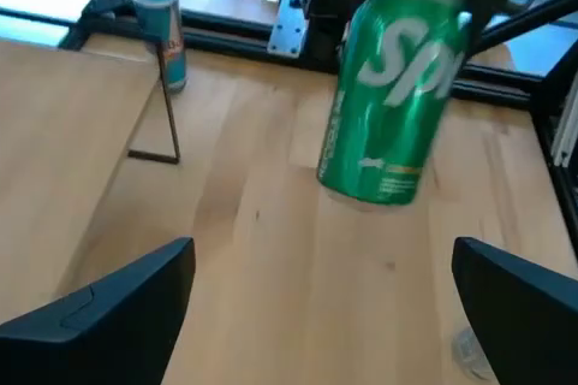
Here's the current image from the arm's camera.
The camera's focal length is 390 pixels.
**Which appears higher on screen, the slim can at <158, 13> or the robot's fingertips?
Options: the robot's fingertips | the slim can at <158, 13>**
the slim can at <158, 13>

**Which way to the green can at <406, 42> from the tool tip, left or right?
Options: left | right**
right

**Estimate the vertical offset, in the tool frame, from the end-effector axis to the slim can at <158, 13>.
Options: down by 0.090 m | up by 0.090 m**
up by 0.090 m

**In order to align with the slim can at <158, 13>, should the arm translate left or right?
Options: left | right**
left

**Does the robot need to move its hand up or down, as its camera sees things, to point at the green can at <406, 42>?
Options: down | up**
up

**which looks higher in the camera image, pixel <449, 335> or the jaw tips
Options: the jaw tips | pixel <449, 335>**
the jaw tips

